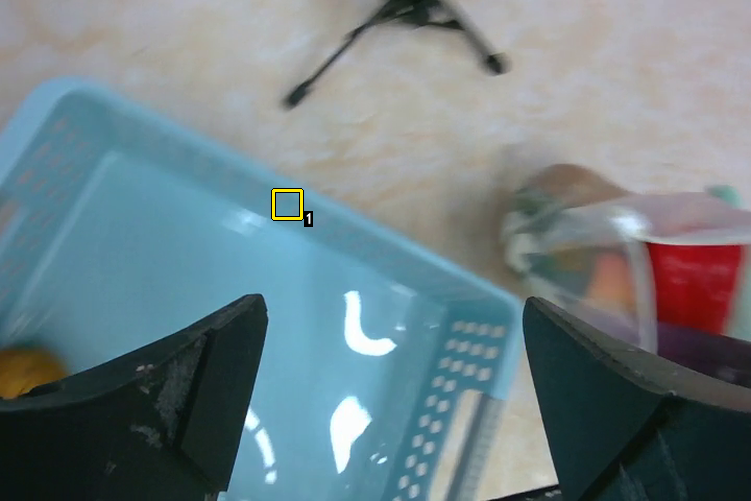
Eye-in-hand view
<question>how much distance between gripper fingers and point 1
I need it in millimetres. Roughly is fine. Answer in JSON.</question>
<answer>{"result_mm": 141}</answer>
